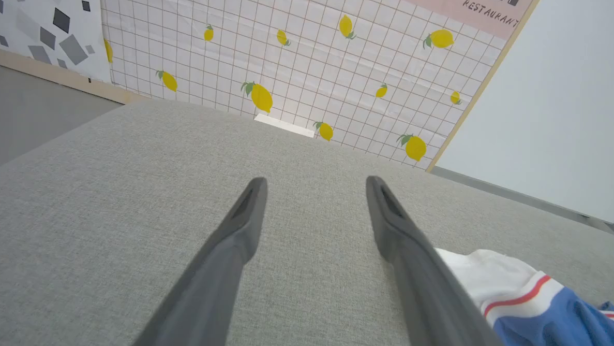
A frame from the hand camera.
Q: Report the point-to-point distance between the point at (333, 171) and the point at (78, 41). Answer in centimetres. No need to be exact. Spell it out.
A: One hundred two centimetres.
Q: Report the point-to-point distance between the point at (48, 8) and the point at (392, 89). Answer in centimetres. No need to be exact. Spell it out.
A: One hundred twelve centimetres.
Q: Report the point-to-point distance between the point at (35, 329) and the point at (268, 235). Answer in centimetres. No need to be exact. Spell it out.
A: Fifteen centimetres.
